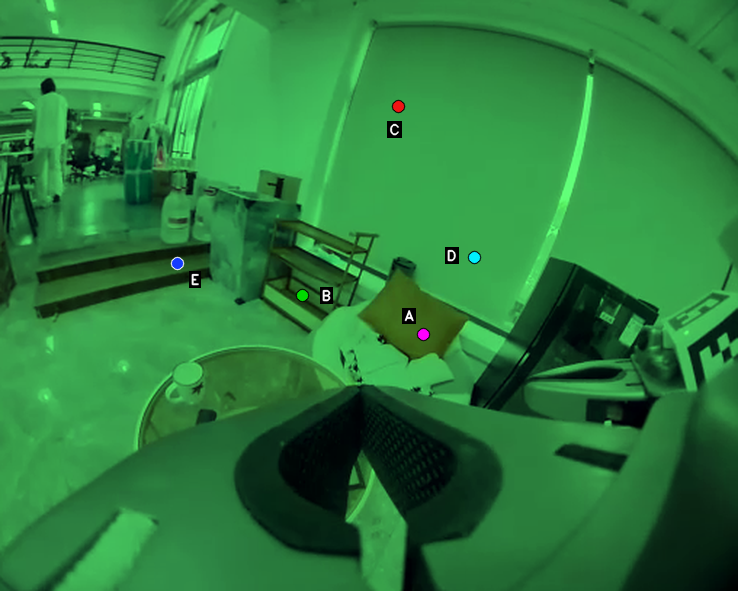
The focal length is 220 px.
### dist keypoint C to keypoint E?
Approximately 2.20 m.

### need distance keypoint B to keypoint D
Approximately 1.35 m.

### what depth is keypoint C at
Approximately 1.29 m.

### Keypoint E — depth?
Approximately 1.49 m.

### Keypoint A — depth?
Approximately 1.23 m.

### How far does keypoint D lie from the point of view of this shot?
Approximately 1.41 m.

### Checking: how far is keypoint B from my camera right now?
Approximately 1.80 m.

